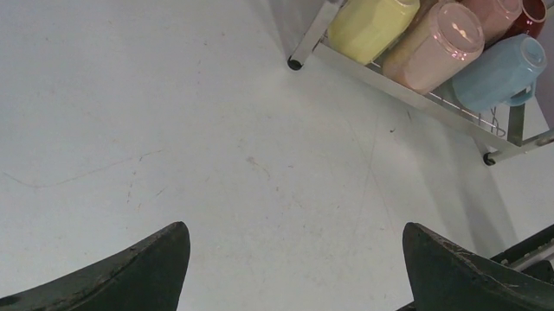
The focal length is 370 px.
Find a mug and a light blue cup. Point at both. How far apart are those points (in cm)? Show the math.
Mug: at (442, 46), depth ≈ 45.2 cm
Light blue cup: at (501, 74), depth ≈ 52.1 cm
Gap across the image ≈ 11.1 cm
Depth gap = 52.1 - 45.2 = 6.9 cm
Total distance = √(gap across the image² + depth gap²) = √(11.1² + 6.9²) = 13.1 cm
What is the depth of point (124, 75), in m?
0.47
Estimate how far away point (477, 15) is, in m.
0.52
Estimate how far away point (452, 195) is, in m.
0.61
